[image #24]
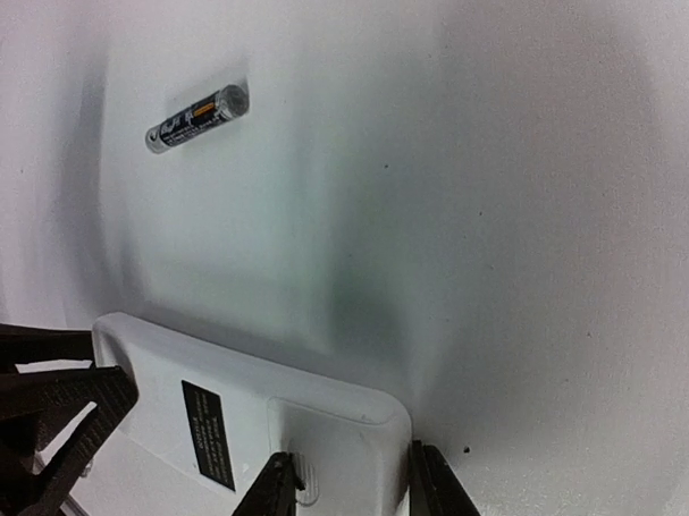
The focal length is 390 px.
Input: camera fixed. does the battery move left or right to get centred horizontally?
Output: right
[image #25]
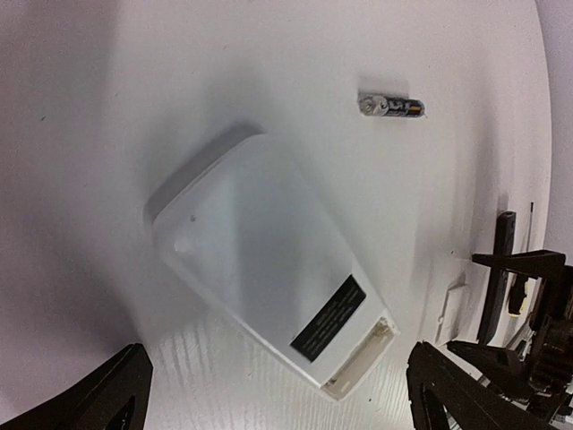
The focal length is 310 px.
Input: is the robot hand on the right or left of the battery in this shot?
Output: left
